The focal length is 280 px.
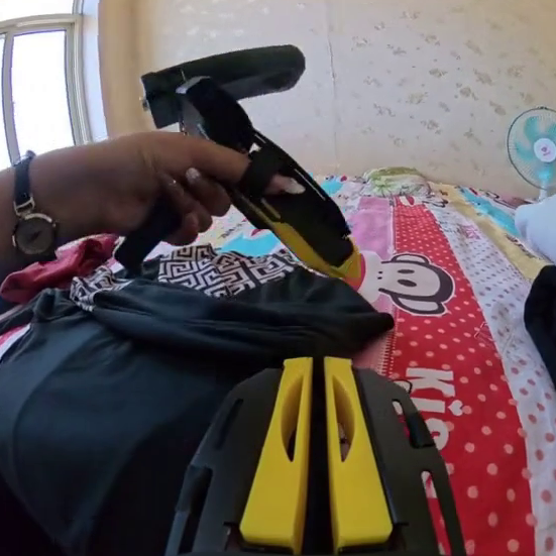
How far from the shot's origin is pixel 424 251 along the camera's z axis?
16.57 inches

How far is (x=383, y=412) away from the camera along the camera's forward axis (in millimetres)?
78

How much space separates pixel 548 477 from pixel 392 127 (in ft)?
4.798

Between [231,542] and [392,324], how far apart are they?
0.217m

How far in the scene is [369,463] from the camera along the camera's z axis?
0.060 meters

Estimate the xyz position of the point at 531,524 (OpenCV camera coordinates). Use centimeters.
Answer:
(12.4, 10.7, 6.2)

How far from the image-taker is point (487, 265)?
35.9 cm

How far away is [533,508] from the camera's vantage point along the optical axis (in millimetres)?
69

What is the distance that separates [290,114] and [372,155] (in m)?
0.459

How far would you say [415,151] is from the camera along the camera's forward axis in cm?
122.4

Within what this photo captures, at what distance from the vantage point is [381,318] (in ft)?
0.740

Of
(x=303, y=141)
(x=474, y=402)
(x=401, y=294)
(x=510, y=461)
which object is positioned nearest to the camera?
(x=510, y=461)

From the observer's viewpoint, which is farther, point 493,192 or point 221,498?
point 493,192

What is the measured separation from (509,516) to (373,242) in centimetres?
43.4

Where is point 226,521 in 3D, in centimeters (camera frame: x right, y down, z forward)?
(-1.4, 5.4, 4.8)

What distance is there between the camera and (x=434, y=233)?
49.4 cm

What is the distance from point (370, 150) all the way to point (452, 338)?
132.5 centimetres

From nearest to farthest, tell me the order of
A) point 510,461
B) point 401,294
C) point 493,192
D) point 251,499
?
point 251,499 → point 510,461 → point 401,294 → point 493,192

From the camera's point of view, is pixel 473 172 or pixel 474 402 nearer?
pixel 474 402

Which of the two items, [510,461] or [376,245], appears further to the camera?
[376,245]

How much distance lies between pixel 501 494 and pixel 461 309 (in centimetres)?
20.7

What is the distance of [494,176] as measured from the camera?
1086mm

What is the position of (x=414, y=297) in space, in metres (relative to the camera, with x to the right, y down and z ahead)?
(0.146, 0.015, 0.286)
